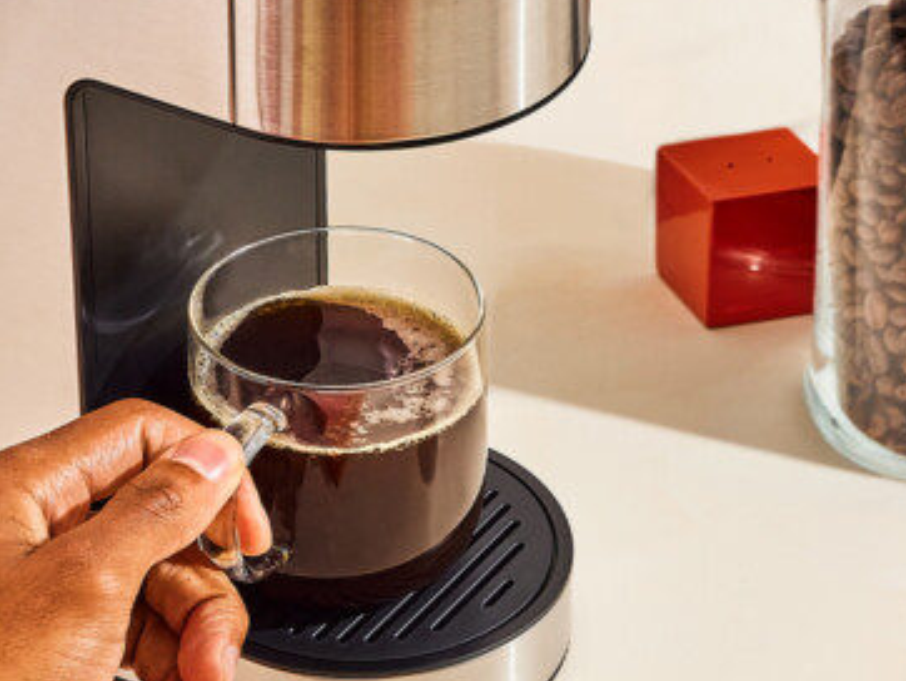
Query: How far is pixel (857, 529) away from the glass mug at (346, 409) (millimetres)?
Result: approx 213 mm
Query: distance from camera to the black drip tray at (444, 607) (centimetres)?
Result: Maybe 113 cm.
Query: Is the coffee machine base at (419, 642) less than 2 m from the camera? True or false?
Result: true
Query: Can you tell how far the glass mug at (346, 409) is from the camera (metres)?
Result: 1.07 m.
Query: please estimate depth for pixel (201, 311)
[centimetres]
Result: 111 cm from the camera.
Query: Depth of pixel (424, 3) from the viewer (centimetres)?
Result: It's about 101 cm away.
